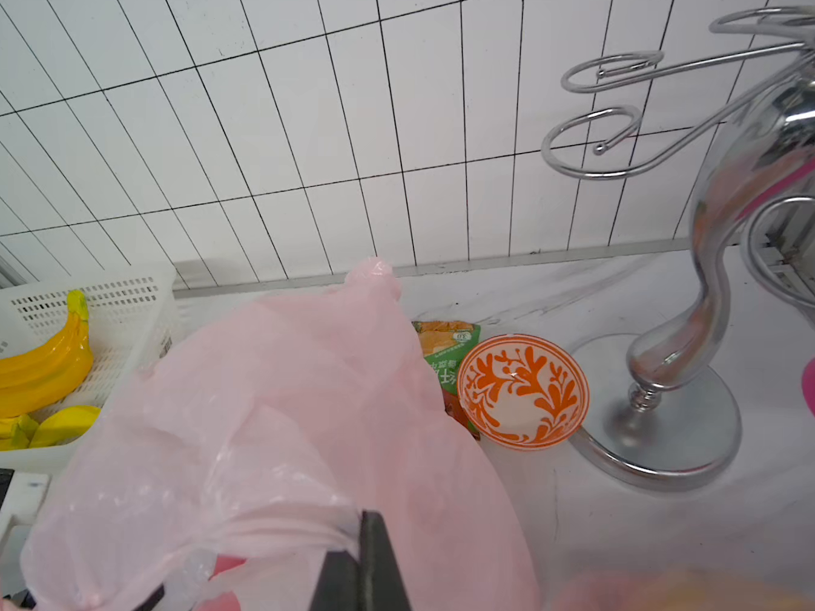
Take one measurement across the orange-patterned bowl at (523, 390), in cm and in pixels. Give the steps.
Real size ≈ 11.6 cm
Opposite edges: (458, 392), (588, 392)
Size in pixels = 588 - 458 = 130 px
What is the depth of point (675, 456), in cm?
34.9
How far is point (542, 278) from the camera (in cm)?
53.3
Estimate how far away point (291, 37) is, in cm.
43.8
